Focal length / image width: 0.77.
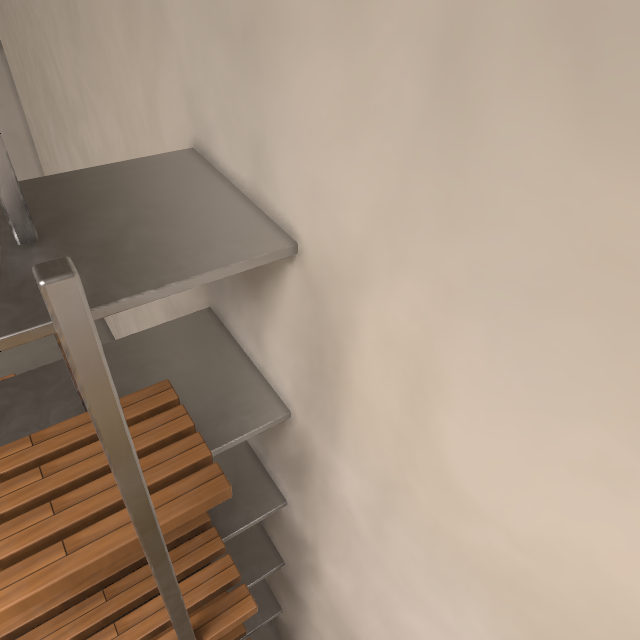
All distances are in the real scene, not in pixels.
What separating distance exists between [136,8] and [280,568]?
1889 millimetres

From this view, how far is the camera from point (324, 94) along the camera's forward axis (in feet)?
2.308

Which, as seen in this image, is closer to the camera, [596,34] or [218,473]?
[596,34]

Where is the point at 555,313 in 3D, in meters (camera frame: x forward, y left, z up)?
(0.511, -0.240, 0.007)

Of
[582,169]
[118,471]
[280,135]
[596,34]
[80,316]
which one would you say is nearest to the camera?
[596,34]

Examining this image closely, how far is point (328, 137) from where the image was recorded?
730mm

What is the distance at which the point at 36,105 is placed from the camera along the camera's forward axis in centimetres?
325.1

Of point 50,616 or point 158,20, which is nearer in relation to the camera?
point 158,20

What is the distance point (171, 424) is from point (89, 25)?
4.282 ft

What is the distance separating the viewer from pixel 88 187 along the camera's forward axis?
1021 millimetres

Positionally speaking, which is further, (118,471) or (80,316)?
(118,471)

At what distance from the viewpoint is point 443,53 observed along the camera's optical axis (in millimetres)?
516

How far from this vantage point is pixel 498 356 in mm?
597

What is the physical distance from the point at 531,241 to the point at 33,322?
668 mm

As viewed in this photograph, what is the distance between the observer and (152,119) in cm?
137.5

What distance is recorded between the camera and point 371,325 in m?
0.807

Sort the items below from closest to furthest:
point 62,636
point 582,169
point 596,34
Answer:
point 596,34, point 582,169, point 62,636

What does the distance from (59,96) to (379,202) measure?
2.404 m

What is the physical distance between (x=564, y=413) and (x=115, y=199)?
0.875 metres

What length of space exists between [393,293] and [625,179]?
35.7cm

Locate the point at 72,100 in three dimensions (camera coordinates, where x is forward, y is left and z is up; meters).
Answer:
(2.210, 1.090, 0.967)

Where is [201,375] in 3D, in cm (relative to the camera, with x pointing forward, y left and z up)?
(132.3, 31.2, -14.6)

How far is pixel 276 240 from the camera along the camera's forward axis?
92.1 cm
